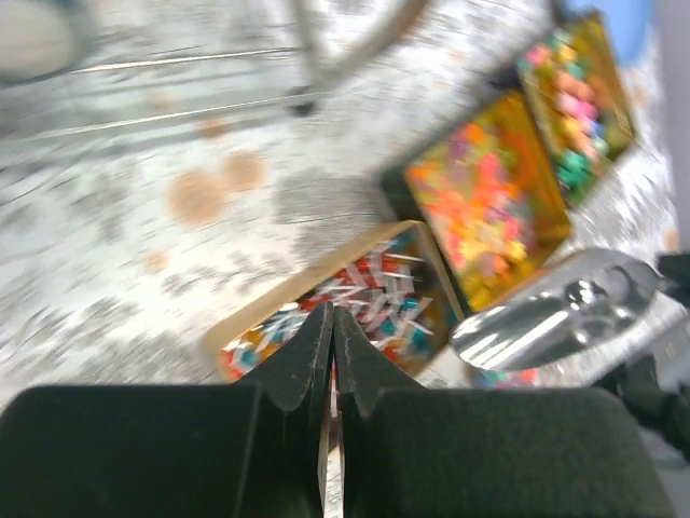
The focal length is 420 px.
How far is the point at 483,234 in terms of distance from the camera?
436 mm

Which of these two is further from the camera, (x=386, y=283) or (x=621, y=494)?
(x=386, y=283)

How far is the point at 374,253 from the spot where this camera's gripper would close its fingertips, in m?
0.22

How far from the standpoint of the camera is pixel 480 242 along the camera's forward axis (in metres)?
0.43

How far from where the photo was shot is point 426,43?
40.7 centimetres

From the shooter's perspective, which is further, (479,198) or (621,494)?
(479,198)

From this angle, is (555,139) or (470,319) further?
(555,139)

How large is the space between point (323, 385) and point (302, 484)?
2.4 centimetres

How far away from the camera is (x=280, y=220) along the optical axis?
0.34 meters

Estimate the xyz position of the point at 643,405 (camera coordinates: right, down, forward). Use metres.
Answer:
(0.398, 0.185, 0.542)

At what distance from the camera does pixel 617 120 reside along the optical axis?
51.9cm

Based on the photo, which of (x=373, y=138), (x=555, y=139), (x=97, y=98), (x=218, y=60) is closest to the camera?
(x=97, y=98)

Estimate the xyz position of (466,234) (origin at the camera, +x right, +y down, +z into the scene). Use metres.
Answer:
(0.130, -0.028, 0.425)

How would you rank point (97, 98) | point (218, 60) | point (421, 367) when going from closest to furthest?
point (97, 98)
point (218, 60)
point (421, 367)

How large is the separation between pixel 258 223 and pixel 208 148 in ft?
0.21

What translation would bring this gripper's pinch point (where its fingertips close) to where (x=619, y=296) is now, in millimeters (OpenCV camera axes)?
(157, 0, 80)

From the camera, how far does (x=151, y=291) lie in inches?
11.42

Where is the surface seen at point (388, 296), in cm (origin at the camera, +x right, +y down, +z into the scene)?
(4.6, 2.9, 37.0)

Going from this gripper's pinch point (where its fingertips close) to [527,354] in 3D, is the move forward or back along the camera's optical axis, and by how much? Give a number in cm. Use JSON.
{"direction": "forward", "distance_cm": 6.7}

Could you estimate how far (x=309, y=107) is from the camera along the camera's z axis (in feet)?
1.14

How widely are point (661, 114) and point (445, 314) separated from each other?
1.823 ft

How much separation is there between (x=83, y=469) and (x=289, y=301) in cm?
26.5

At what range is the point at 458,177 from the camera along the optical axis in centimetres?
41.4

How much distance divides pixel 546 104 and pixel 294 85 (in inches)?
12.24

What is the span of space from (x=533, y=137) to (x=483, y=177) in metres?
0.07

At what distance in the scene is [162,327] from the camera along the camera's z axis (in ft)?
0.96

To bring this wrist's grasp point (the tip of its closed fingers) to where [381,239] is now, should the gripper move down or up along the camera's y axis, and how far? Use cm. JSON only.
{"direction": "up", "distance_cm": 3.7}
